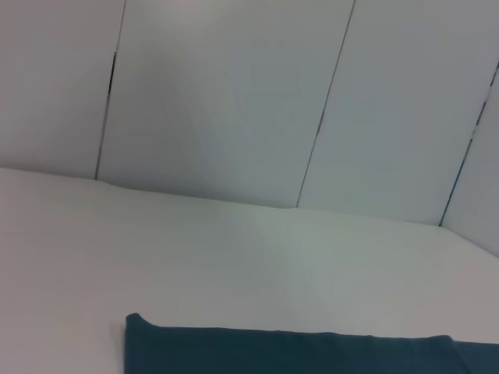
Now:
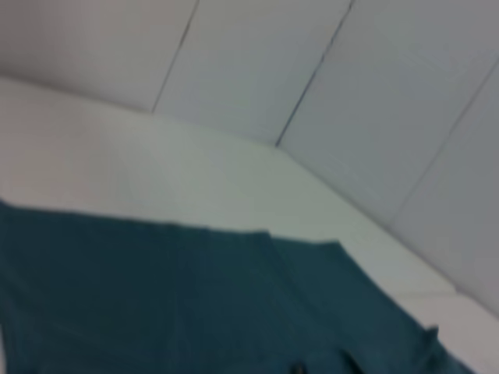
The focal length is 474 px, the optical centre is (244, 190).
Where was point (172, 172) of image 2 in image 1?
[322, 270]
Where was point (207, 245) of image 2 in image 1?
[372, 357]
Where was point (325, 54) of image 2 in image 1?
[481, 118]
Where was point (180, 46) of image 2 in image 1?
[316, 137]
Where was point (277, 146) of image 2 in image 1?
[440, 226]
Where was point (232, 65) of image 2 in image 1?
[374, 147]
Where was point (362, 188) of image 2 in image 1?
out of view
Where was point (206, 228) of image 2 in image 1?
[368, 336]
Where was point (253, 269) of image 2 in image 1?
out of view
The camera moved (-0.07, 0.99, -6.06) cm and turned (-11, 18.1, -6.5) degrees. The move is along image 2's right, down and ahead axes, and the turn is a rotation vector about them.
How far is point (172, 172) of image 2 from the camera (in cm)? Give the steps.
Match in image 1: (322, 270)
Lens distortion: small
With the camera's turn undone = (322, 270) rotated by (11, -18.1, 6.5) degrees = (167, 177)
Parallax in x = 167 − 172 = -5 px, too small to triangulate
Depth by eye ≈ 76.1 cm
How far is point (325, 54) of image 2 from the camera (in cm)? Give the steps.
Match in image 1: (481, 118)
Lens distortion: small
With the camera's turn undone = (481, 118) rotated by (11, -18.1, 6.5) degrees = (331, 51)
Parallax in x = 331 − 325 = 6 px, too small to triangulate
Depth by eye ≈ 117.8 cm
